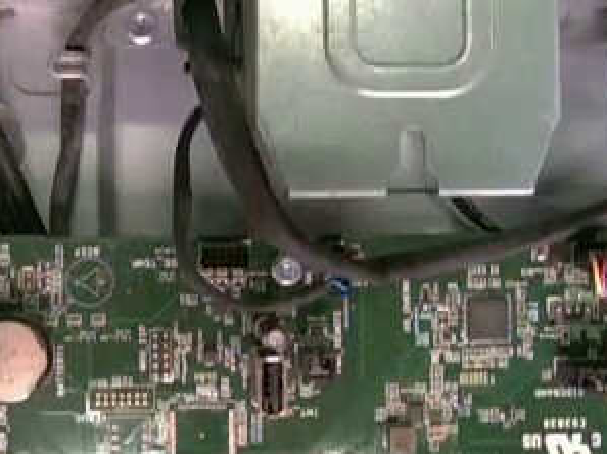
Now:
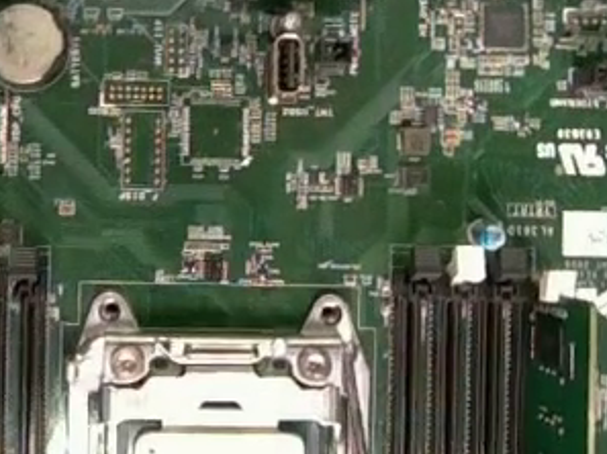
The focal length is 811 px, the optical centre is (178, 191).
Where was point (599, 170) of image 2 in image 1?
out of view
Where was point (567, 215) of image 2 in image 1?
out of view
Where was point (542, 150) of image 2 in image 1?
[528, 440]
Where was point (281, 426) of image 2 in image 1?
out of view
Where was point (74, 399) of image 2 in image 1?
out of view
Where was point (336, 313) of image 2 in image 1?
out of view
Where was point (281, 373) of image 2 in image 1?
out of view
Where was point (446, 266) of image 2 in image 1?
out of view
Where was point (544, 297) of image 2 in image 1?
out of view
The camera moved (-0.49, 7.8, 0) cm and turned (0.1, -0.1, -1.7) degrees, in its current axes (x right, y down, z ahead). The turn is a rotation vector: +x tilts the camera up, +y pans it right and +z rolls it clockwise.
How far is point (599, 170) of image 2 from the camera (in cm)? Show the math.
Same point in image 1: out of view, so can't triangulate
Depth ≈ 20.7 cm
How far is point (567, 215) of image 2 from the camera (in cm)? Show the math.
Same point in image 1: out of view, so can't triangulate
Depth ≈ 20.7 cm
